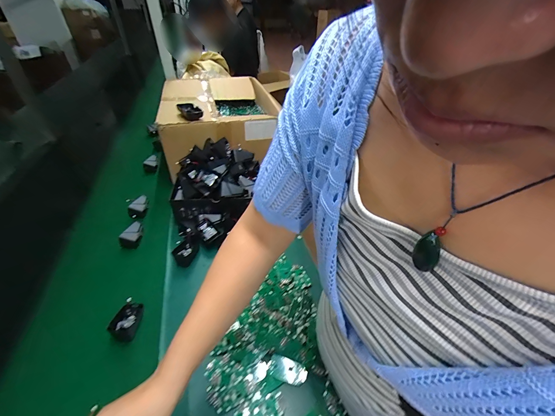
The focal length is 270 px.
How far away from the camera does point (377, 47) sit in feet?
0.625

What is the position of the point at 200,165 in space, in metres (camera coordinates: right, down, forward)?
(-0.210, -0.117, 0.726)

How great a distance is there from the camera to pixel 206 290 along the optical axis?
0.322 metres

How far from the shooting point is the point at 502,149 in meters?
0.132

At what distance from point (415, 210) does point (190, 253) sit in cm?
57.3

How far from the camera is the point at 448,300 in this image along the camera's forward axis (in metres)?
0.171

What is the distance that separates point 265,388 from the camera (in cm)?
43.7

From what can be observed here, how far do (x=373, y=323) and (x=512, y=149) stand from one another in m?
0.170

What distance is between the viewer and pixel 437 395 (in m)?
0.183

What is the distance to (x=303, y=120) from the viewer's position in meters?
0.238

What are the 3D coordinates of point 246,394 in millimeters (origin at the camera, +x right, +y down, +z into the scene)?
(-50, 301, 428)

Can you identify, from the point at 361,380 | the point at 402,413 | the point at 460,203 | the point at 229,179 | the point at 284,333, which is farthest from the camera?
the point at 229,179

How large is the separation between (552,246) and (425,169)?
7.1cm

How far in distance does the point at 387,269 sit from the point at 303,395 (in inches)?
13.55

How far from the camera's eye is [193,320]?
307mm

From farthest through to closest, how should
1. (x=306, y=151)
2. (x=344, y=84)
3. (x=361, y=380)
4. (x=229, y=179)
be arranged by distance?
(x=229, y=179)
(x=361, y=380)
(x=306, y=151)
(x=344, y=84)

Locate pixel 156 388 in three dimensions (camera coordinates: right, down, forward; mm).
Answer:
(-126, 187, 275)

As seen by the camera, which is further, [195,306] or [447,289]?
[195,306]

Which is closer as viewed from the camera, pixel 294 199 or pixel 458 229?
pixel 458 229

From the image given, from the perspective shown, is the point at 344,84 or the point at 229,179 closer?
the point at 344,84

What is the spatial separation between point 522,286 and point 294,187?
19.5 centimetres

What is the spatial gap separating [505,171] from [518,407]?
0.127 meters

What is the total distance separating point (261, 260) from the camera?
1.140 feet
